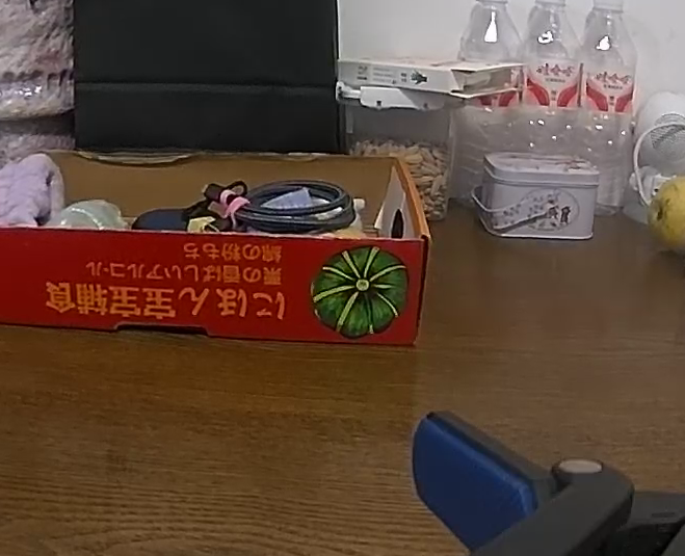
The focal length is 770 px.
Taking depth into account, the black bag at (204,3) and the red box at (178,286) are 0.328 m apart.
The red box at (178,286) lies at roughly 0.477 m from the camera.
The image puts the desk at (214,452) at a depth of 0.376 m.
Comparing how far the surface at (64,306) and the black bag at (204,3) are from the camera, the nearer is the surface at (64,306).
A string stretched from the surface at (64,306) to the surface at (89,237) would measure 0.055 m.
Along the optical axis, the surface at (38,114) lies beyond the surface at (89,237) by 0.253 m.
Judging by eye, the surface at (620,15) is 0.739 m from the camera.
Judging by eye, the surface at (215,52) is 0.693 m from the camera.
